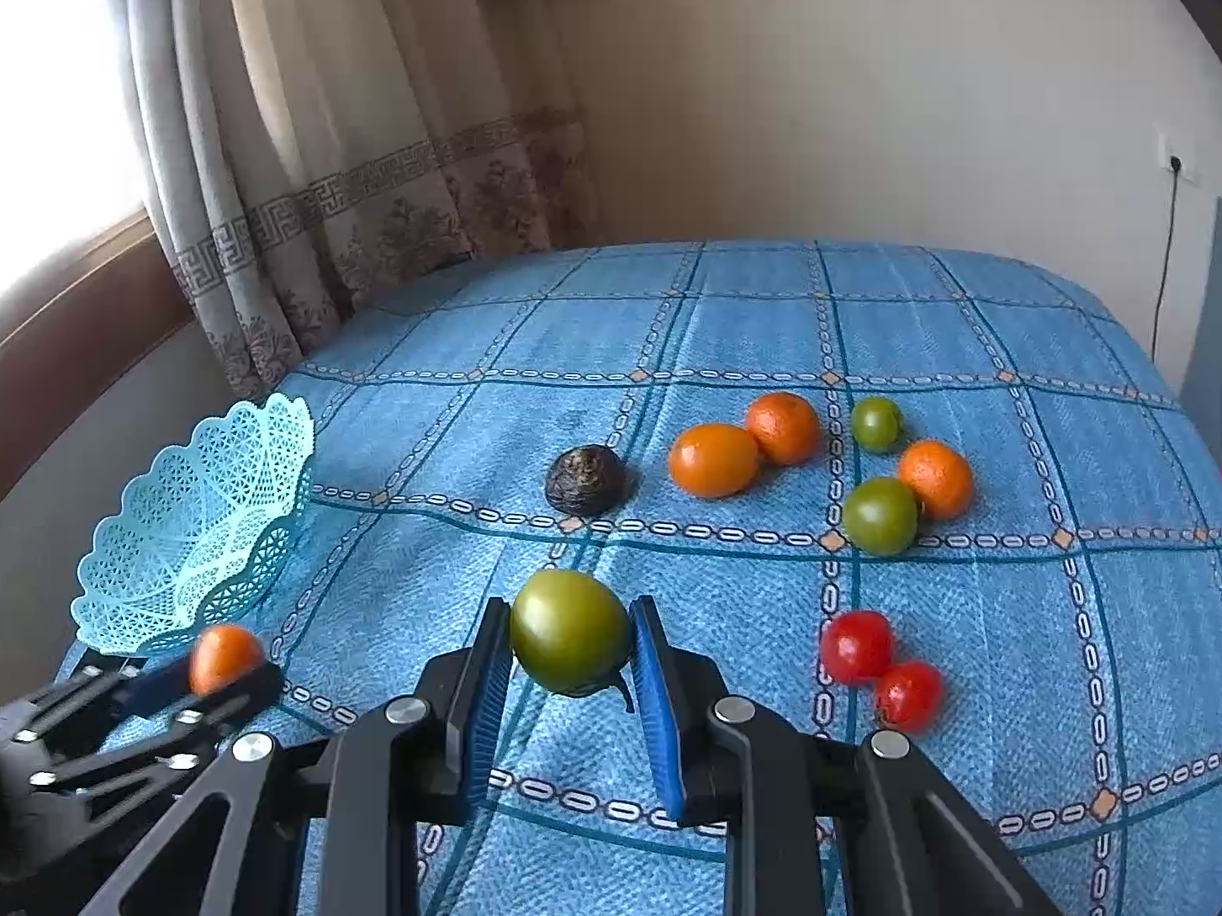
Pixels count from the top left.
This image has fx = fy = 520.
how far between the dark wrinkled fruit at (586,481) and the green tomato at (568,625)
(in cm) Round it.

approx. 14 centimeters

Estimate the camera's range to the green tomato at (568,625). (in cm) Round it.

approx. 11 centimeters

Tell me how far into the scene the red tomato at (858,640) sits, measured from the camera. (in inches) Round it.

approx. 6 inches

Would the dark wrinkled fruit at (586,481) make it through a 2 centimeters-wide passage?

no

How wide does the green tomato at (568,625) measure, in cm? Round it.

approx. 3 centimeters

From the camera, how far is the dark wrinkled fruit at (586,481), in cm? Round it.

approx. 25 centimeters

